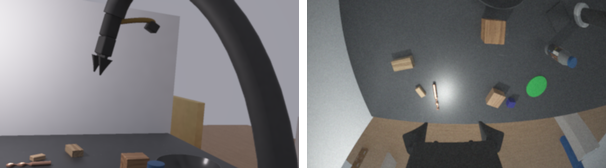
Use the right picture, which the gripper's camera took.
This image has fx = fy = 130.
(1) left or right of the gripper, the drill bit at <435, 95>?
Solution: left
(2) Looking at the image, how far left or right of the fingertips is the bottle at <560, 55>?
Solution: 30.2 centimetres to the right
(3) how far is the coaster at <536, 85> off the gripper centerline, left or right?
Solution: 31.1 centimetres to the right
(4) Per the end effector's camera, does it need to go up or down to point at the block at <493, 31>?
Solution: up
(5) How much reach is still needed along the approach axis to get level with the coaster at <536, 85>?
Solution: 25.1 centimetres
